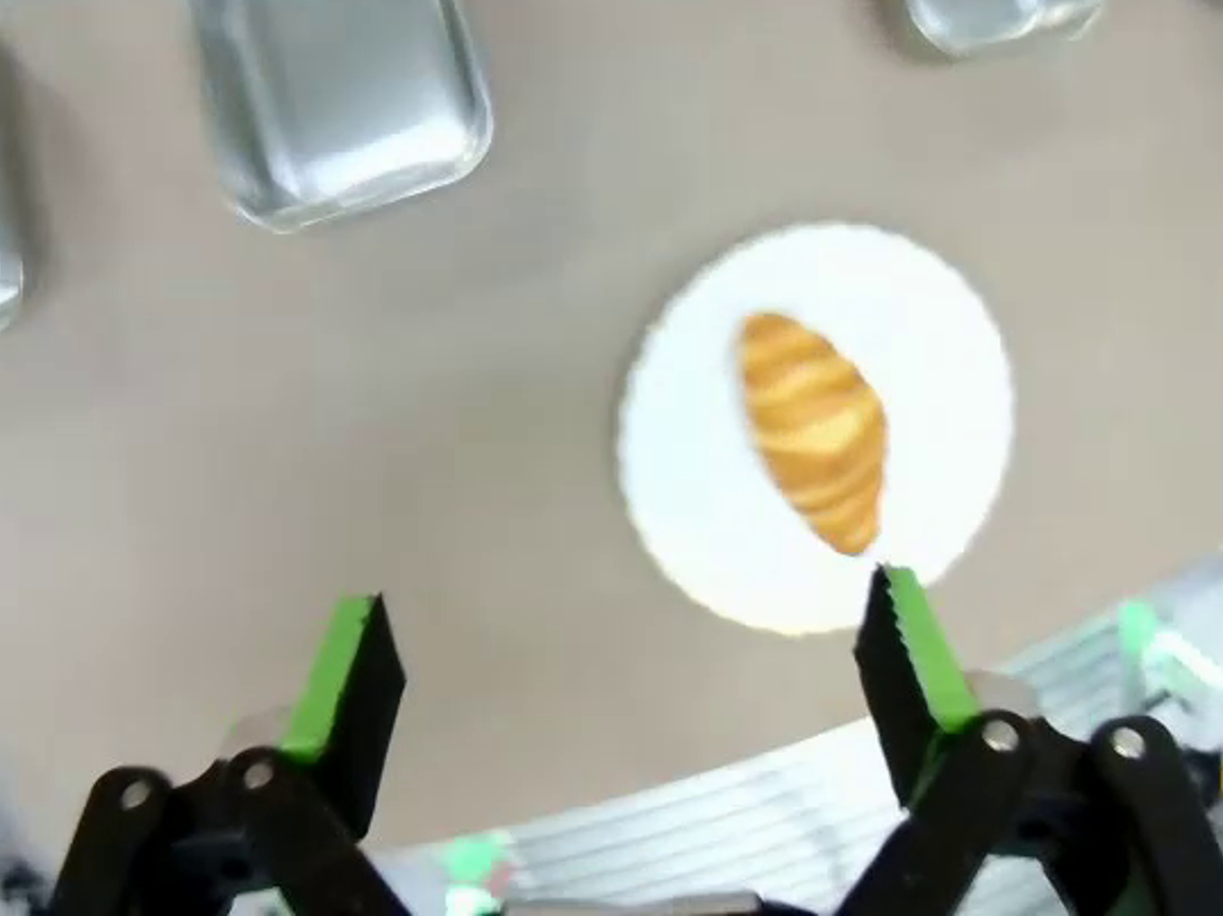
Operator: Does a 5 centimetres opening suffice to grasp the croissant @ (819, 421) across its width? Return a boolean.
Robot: False
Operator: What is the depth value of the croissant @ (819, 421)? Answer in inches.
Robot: 15.4 inches
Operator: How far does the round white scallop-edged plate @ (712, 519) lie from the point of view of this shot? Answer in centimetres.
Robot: 43.2 centimetres
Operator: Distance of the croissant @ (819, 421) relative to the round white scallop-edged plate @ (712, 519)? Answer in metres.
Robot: 0.082 metres
